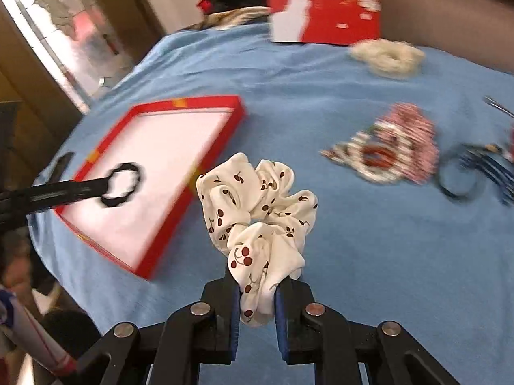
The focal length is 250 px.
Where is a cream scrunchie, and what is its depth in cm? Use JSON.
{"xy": [388, 56], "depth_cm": 30.6}
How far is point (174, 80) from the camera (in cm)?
51.4
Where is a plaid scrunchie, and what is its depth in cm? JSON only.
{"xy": [421, 142], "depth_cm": 20.7}
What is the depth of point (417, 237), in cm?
18.4
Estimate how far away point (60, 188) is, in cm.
15.3
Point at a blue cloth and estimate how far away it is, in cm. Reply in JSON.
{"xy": [379, 281], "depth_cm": 17.5}
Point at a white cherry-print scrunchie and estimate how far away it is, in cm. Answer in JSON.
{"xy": [257, 208], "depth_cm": 12.3}
